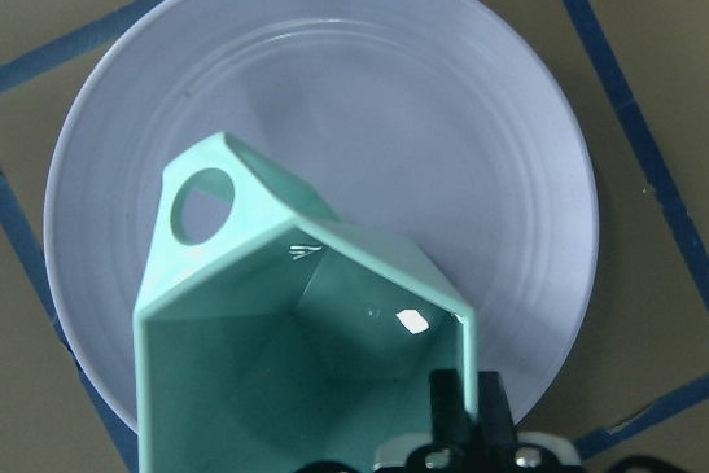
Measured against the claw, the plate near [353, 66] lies left.
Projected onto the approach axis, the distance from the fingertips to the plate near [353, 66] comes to 88 mm.
